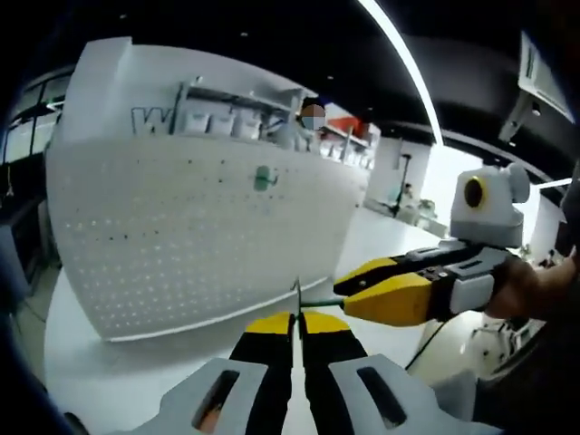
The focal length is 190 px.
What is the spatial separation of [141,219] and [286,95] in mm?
3097

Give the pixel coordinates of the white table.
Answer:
(101, 362)

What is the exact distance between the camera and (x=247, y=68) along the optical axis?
2193 mm

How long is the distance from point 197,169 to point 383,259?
25.8 cm

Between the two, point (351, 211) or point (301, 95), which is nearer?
point (351, 211)

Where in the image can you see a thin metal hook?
(298,296)

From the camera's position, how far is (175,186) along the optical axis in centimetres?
23.5

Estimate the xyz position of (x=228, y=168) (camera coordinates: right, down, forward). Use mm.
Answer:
(-98, -83, 280)

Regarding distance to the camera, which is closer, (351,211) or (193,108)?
(351,211)

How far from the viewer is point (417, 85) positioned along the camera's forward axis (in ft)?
5.65

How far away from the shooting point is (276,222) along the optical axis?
39.0 cm

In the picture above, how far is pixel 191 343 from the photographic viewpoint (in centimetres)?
29.5

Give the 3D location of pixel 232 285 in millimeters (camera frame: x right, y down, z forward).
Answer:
(-124, 133, 371)

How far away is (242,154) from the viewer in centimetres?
28.7

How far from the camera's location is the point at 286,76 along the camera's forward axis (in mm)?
2589

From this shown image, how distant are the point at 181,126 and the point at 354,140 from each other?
3.40 metres

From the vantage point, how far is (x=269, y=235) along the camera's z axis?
0.39 metres

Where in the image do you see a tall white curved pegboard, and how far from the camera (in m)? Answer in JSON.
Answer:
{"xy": [199, 227], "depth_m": 0.283}

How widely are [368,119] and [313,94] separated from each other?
5.843 ft

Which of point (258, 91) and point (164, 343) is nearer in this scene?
point (164, 343)
